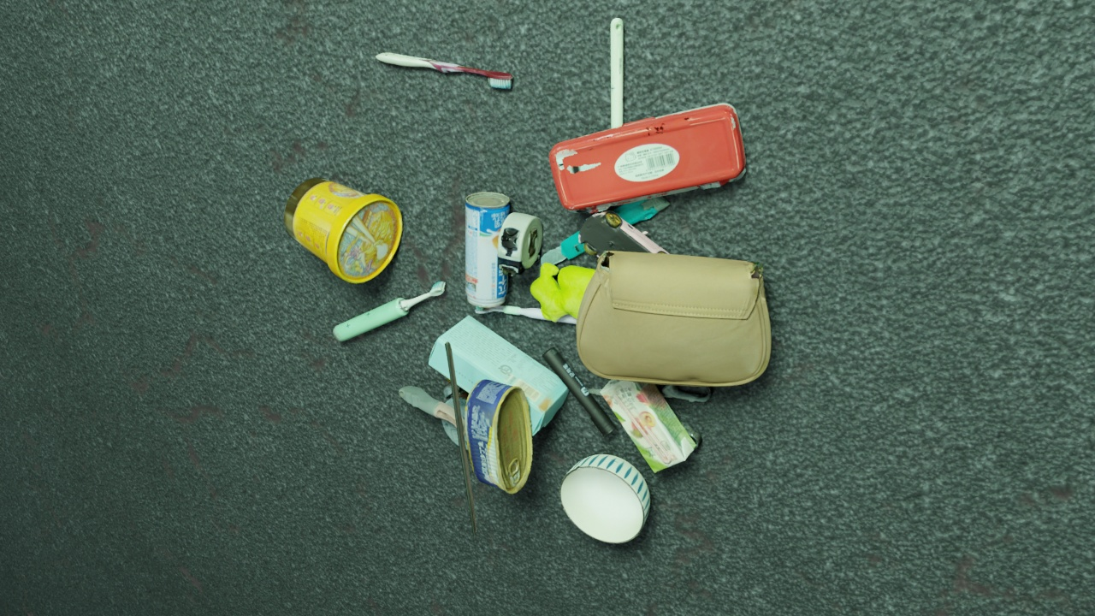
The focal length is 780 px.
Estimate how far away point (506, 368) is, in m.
0.99
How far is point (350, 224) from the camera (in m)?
0.97
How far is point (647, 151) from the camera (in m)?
0.80
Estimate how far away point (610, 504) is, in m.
0.98
